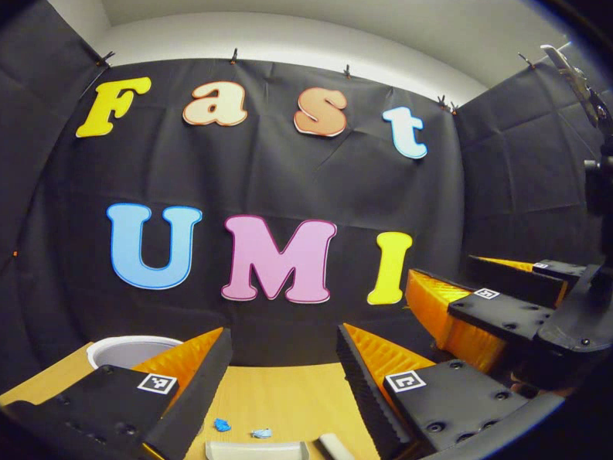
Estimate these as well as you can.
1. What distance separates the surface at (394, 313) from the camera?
~92.3 centimetres
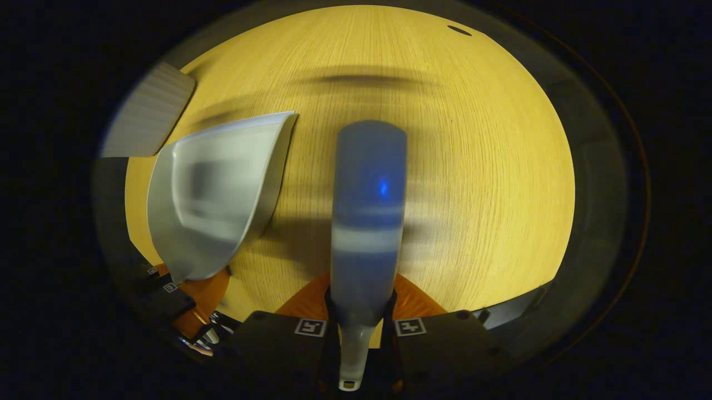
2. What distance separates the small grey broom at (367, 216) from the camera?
~7.9 centimetres
